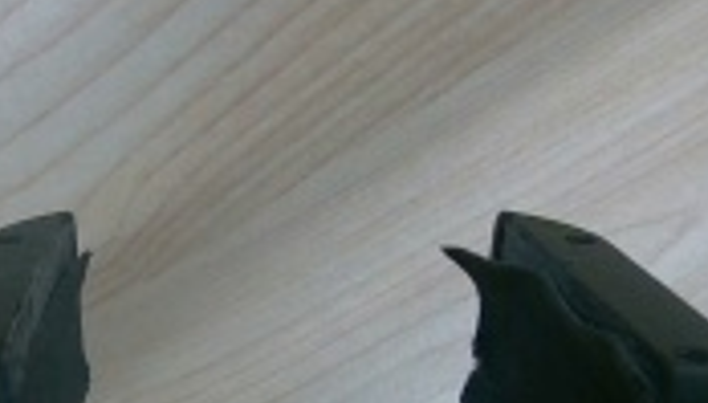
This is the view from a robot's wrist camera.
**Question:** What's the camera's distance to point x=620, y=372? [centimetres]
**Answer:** 8.5

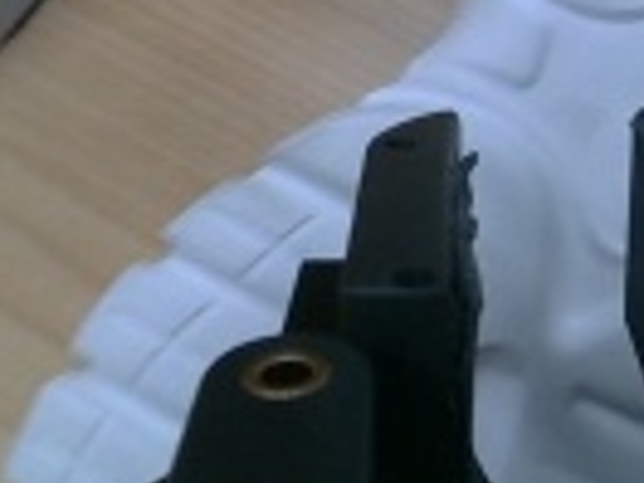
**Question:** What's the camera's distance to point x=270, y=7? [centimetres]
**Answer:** 22.4

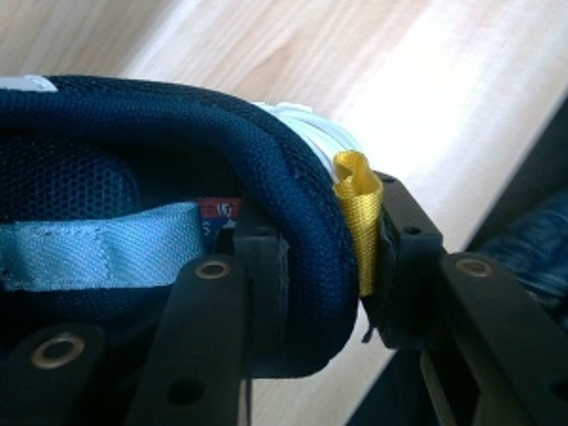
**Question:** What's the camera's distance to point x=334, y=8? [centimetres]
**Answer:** 17.9

